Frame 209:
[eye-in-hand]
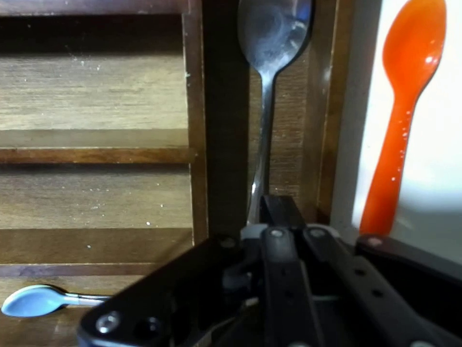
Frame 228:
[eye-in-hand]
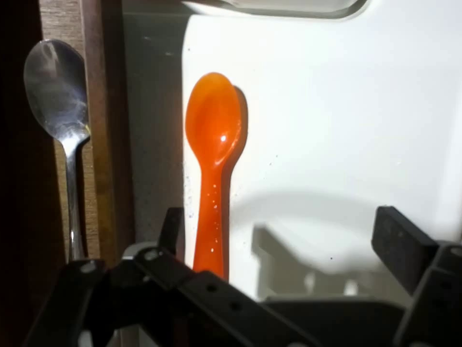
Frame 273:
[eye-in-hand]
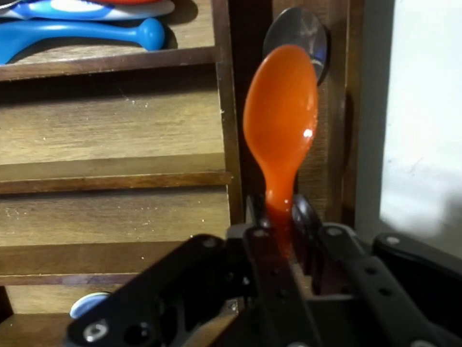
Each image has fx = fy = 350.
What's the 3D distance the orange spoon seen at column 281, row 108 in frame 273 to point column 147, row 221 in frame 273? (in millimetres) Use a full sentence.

As the crow flies, the orange spoon seen at column 281, row 108 in frame 273 to point column 147, row 221 in frame 273 is 166 millimetres.

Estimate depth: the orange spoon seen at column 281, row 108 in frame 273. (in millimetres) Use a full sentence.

The z-distance from the camera to the orange spoon seen at column 281, row 108 in frame 273 is 153 millimetres.

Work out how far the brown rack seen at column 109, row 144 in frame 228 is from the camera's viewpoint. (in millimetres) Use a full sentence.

Measured from the camera, the brown rack seen at column 109, row 144 in frame 228 is 173 millimetres away.

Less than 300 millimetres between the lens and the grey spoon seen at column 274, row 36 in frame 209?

yes

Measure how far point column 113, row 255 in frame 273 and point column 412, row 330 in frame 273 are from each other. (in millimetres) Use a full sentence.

The segment joining point column 113, row 255 in frame 273 and point column 412, row 330 in frame 273 has a length of 232 millimetres.

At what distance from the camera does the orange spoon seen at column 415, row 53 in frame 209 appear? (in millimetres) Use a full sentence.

The camera sees the orange spoon seen at column 415, row 53 in frame 209 at a depth of 213 millimetres.

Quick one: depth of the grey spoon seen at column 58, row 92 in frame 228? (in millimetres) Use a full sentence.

The camera is separated from the grey spoon seen at column 58, row 92 in frame 228 by 192 millimetres.

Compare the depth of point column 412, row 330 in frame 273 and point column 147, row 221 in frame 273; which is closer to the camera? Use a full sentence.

Looking at point column 412, row 330 in frame 273 and point column 147, row 221 in frame 273, the camera sits closer to point column 412, row 330 in frame 273.

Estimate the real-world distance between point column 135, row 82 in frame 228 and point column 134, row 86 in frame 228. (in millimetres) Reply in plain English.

Straight-line distance, point column 135, row 82 in frame 228 to point column 134, row 86 in frame 228: 2 millimetres.

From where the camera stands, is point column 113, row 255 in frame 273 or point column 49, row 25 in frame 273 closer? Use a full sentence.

Of point column 113, row 255 in frame 273 and point column 49, row 25 in frame 273, the camera is closer to point column 49, row 25 in frame 273.

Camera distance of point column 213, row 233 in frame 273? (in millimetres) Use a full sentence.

Point column 213, row 233 in frame 273 has a depth from the camera of 277 millimetres.

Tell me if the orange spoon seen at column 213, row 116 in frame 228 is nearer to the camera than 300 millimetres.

yes

